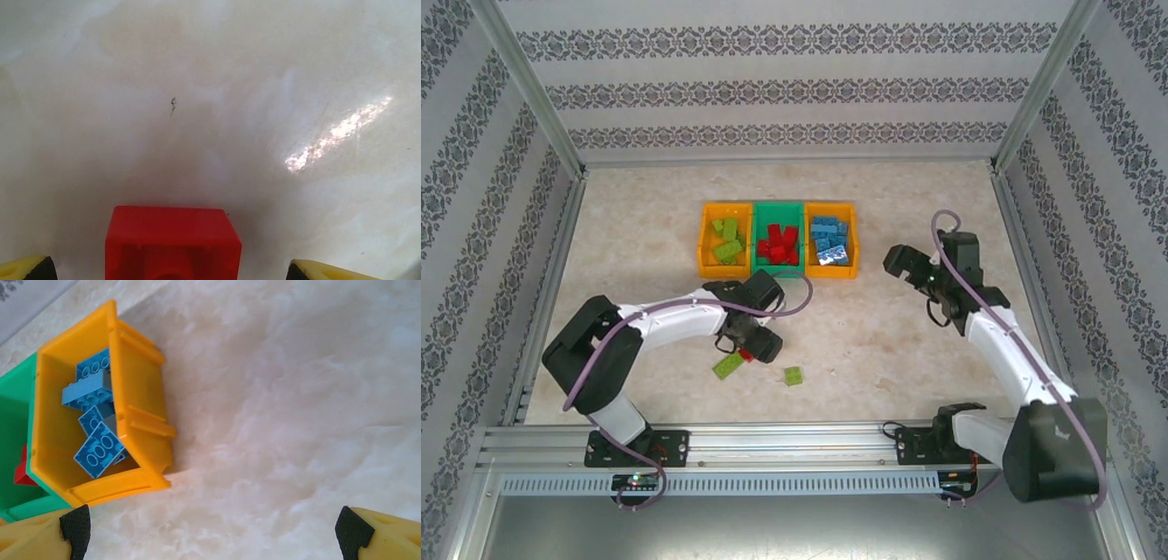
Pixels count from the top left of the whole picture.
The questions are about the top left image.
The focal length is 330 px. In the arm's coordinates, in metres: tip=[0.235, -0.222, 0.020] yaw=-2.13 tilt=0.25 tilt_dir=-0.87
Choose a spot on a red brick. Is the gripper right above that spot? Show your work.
Red brick: at (171, 276)
Going straight down, the gripper lands at: (170, 274)
Error right in the picture ≈ -0.001 m
Error up in the picture ≈ 0.007 m
Picture right, in the arm's axes = (cos(yaw), sin(yaw)) = (cos(-2.13), sin(-2.13)) = (-0.531, -0.848)
Picture up, in the arm's axes = (-sin(yaw), cos(yaw)) = (0.848, -0.531)
Move = error right * picture right + error up * picture up = -0.001 * (-0.531, -0.848) + 0.007 * (0.848, -0.531) = (0.006, -0.003) m
Goal = tip + move = (0.235, -0.222) + (0.006, -0.003) = (0.241, -0.225) m
Length of the move = sqrt(0.006^2 + (-0.003)^2) = 0.007 m
Lined up (within 0.02 m)? 0.007 < 0.02, so yes
